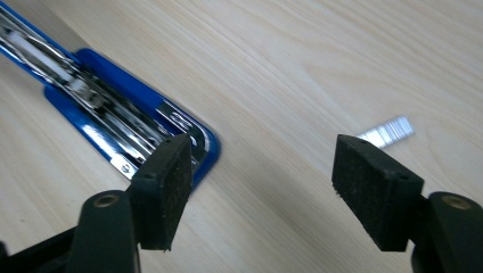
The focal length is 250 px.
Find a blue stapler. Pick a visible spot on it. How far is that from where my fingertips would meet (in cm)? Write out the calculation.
Where the fingertips would meet: pixel (260, 150), depth ≈ 11.2 cm
Blue stapler: pixel (123, 116), depth ≈ 16.3 cm
Forward = object depth - fingertip depth = 16.3 - 11.2 = 5.1 cm
Right of the fingertips ≈ -8.6 cm
Down from the fingertips ≈ -2.0 cm
Straight-line distance = √(forward² + right² + down²) = √(5.1² + (-8.6)² + (-2.0)²) = 10.2 cm
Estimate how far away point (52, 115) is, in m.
0.18
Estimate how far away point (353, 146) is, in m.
0.09
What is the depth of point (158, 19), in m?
0.20
